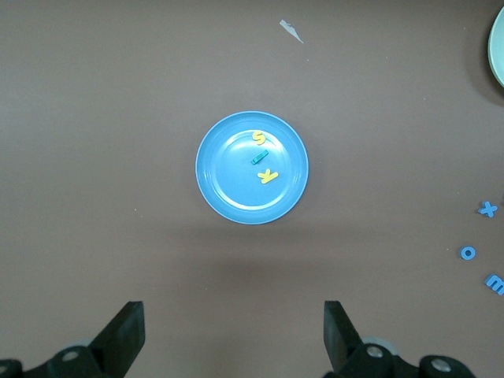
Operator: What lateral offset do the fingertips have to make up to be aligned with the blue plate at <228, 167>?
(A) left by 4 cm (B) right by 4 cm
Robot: A
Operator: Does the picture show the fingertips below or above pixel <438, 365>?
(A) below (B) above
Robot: B
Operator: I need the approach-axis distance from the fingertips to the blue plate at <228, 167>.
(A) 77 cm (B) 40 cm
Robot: B
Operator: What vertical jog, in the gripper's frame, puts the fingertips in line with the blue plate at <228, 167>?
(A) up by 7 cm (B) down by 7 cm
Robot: A
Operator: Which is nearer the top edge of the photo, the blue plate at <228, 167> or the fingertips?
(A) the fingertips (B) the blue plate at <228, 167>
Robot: B
